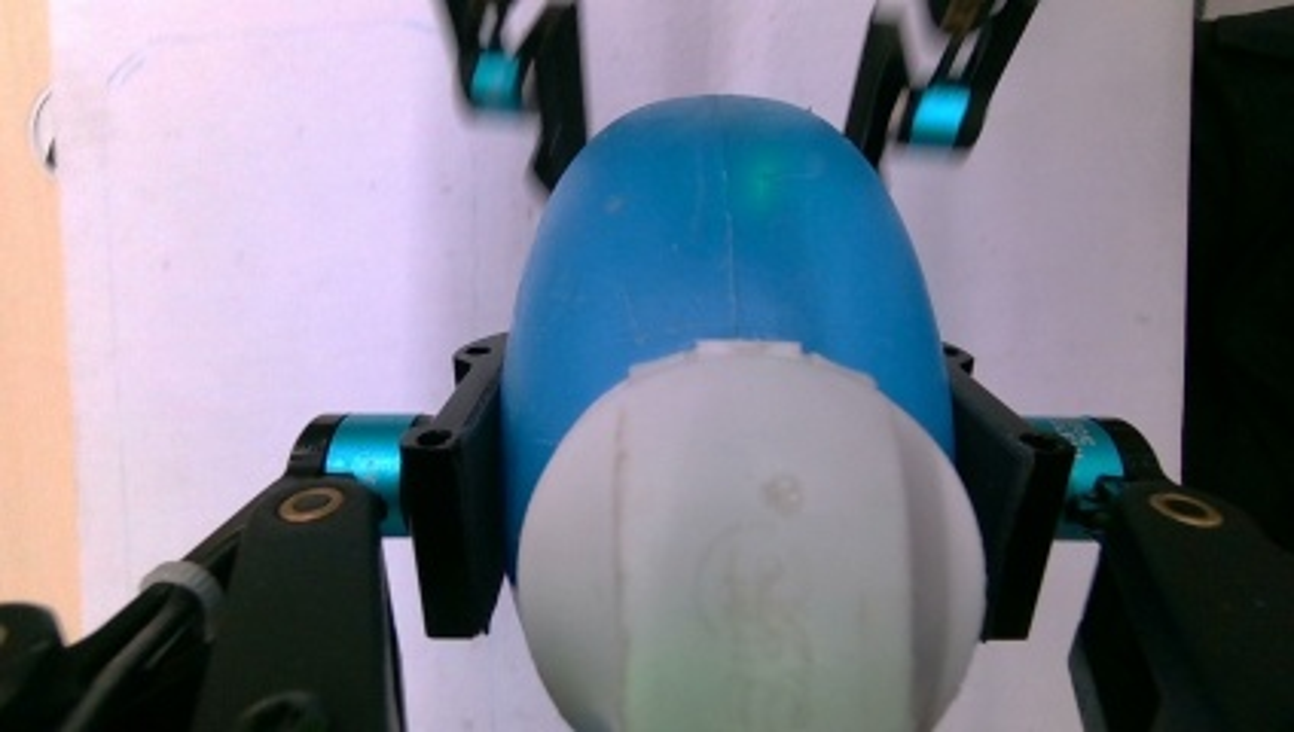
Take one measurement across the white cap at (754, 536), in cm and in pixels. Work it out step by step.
True size: about 4.4 cm
Opposite edges: (523, 536), (978, 536)
Size in the image = 978 - 523 = 455 px
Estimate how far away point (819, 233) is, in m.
0.09
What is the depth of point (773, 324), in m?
0.08
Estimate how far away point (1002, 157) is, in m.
0.28
